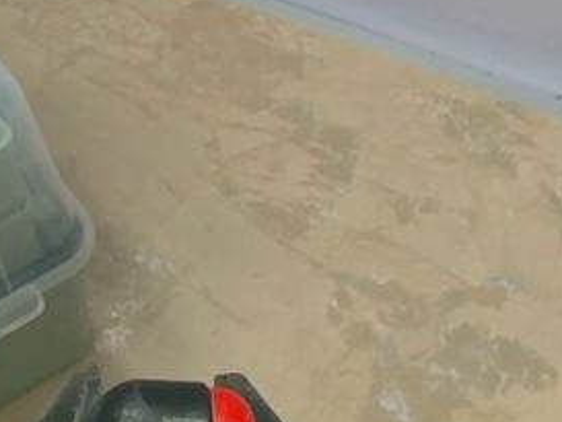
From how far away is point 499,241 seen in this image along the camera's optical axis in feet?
1.805

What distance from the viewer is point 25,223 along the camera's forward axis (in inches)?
14.70

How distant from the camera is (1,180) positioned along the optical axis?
34.8cm

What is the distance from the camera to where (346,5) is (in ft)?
2.191

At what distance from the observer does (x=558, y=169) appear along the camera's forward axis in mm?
586

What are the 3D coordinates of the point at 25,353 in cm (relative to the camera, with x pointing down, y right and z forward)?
(7.1, -12.7, 43.3)

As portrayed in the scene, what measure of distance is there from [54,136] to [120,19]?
4.80 inches

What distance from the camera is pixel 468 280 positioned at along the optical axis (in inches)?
21.00

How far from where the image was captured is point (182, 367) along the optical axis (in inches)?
19.40

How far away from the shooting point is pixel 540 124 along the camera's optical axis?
0.609 m

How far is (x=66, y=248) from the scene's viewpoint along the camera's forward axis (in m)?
0.400

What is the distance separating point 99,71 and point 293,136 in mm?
149

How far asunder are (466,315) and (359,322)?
0.198 feet

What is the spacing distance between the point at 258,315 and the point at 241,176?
104 mm

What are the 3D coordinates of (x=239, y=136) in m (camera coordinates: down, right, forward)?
(-0.049, -0.029, 0.595)

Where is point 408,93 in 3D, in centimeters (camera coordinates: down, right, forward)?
(-8.0, 8.4, 62.2)

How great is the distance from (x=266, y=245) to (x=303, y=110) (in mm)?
114
